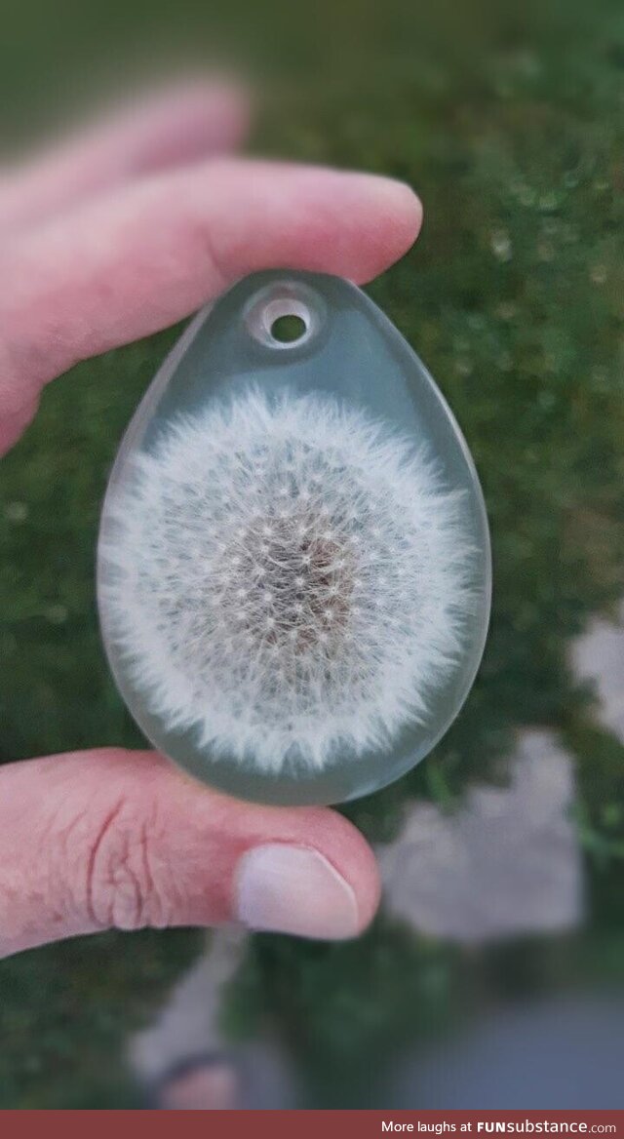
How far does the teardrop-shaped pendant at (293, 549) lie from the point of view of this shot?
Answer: The depth is 17.0 cm.
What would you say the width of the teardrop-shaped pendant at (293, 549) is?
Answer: The teardrop-shaped pendant at (293, 549): about 4.7 cm.
